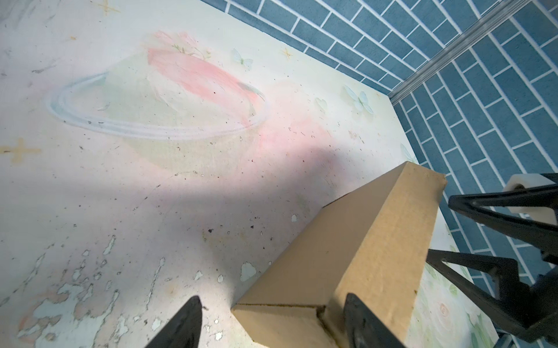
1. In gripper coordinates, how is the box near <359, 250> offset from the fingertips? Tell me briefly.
Travel 5.7 centimeters to the right, 0.1 centimeters up and 3.2 centimeters forward.
